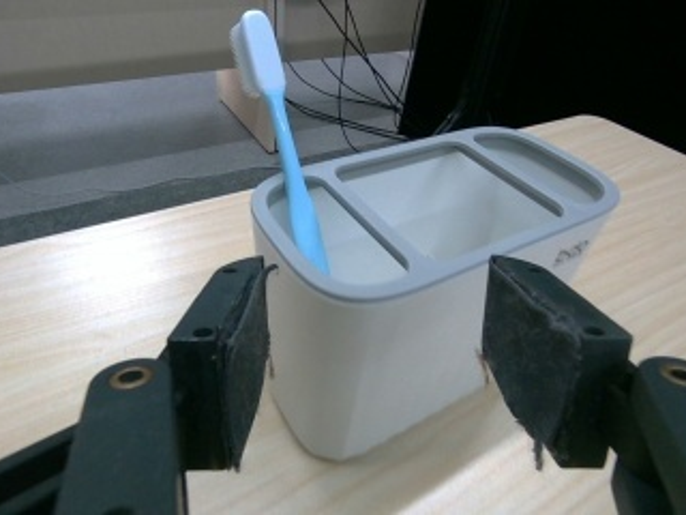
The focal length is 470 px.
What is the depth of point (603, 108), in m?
1.083
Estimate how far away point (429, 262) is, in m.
0.152
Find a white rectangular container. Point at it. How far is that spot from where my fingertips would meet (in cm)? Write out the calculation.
Where the fingertips would meet: pixel (380, 288), depth ≈ 11.4 cm
White rectangular container: pixel (442, 200), depth ≈ 24.5 cm
Forward = object depth - fingertip depth = 24.5 - 11.4 = 13.1 cm
Right of the fingertips ≈ 4.4 cm
Down from the fingertips ≈ -3.8 cm
Total distance = √(forward² + right² + down²) = √(13.1² + 4.4² + (-3.8)²) = 14.3 cm
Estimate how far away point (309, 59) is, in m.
1.575
